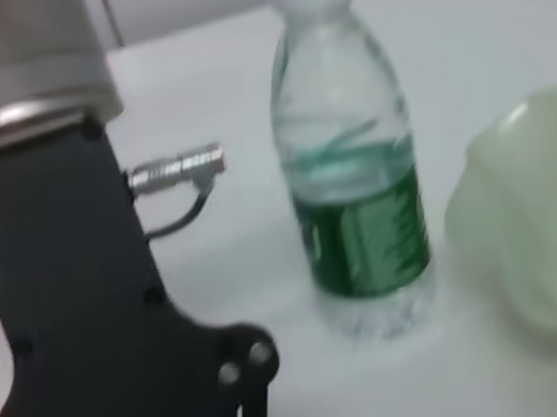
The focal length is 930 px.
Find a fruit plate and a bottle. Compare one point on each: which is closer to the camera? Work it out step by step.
Fruit plate: pixel (548, 179), depth ~ 48.6 cm
Bottle: pixel (343, 139), depth ~ 38.7 cm
Compare the depths: 38.7 < 48.6
Answer: bottle
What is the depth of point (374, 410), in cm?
40.7
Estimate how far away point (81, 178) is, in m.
0.248
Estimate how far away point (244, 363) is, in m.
0.268
